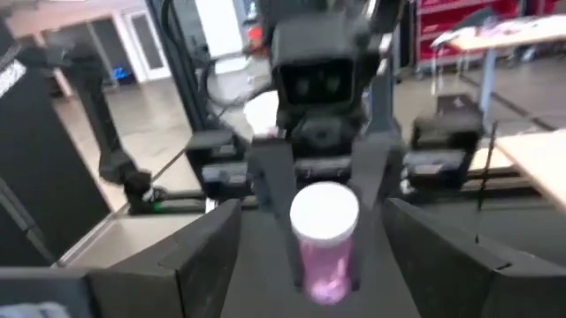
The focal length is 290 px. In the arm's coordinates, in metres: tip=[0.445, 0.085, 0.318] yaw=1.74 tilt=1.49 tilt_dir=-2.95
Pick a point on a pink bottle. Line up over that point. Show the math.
Pink bottle: pixel (322, 243)
Spot straight below the gripper: (316, 231)
Offset right in the image ~ 0.002 m
Offset up in the image ~ -0.004 m
Image right, in the arm's axes = (cos(yaw), sin(yaw)) = (cos(1.74), sin(1.74)) = (-0.168, 0.986)
Image up, in the arm's axes = (-sin(yaw), cos(yaw)) = (-0.986, -0.168)
Move = offset right * image right + offset up * image up = 0.002 * (-0.168, 0.986) + (-0.004) * (-0.986, -0.168) = (0.004, 0.003) m
Goal = tip + move = (0.445, 0.085) + (0.004, 0.003) = (0.449, 0.088) m
Length of the move = sqrt(0.004**2 + 0.003**2) = 0.005 m
Lined up before the move (within 0.02 m)? 0.005 < 0.02, so yes
